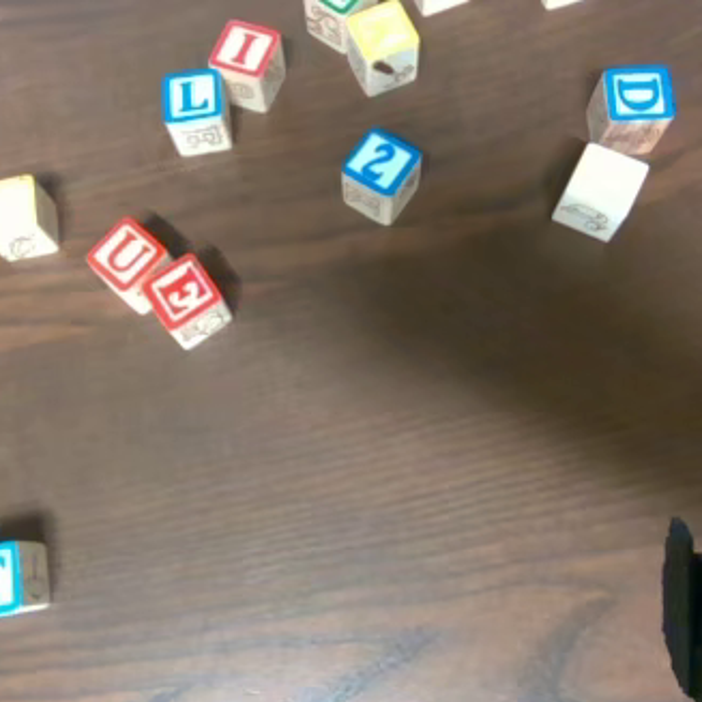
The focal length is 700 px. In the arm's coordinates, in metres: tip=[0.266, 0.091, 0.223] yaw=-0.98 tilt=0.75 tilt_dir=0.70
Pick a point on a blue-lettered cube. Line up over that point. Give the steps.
Blue-lettered cube: at (381, 181)
Spot straight below the gripper: (358, 618)
Error right in the image ≈ 0.016 m
Error up in the image ≈ 0.200 m
Image right, in the arm's axes = (cos(yaw), sin(yaw)) = (cos(-0.98), sin(-0.98)) = (0.557, -0.830)
Image up, in the arm's axes = (-sin(yaw), cos(yaw)) = (0.830, 0.557)
Move = error right × image right + error up × image up = 0.016 × (0.557, -0.830) + 0.200 × (0.830, 0.557) = (0.175, 0.098) m
Target = tip + move = (0.266, 0.091) + (0.175, 0.098) = (0.441, 0.189) m
Distance to move = √(0.175² + 0.098²) = 0.201 m
Lined up before moving (within 0.02 m)? 0.201 ≥ 0.02, so no
